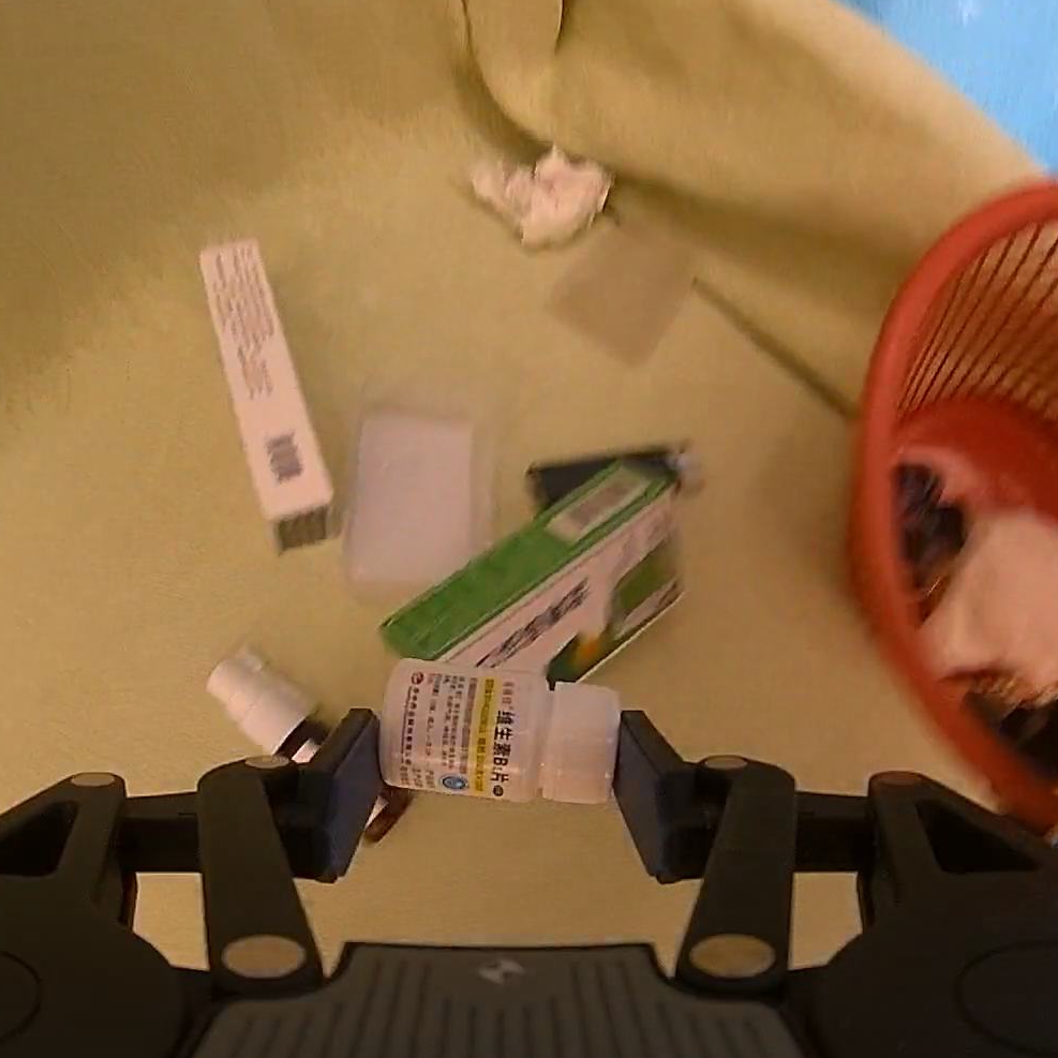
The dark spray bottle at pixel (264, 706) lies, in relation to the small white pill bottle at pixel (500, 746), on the left side of it in the image.
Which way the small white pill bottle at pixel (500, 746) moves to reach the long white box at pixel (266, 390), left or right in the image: left.
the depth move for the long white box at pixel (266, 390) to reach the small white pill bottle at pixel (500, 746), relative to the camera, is closer
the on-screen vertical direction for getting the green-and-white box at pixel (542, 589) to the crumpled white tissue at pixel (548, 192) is up
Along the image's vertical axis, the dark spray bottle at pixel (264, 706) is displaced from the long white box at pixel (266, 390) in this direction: down.
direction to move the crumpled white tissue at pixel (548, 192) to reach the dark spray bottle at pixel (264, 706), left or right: left
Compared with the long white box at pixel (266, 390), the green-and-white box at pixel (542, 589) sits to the right in the photo.
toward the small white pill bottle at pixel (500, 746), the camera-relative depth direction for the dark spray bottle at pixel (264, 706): closer
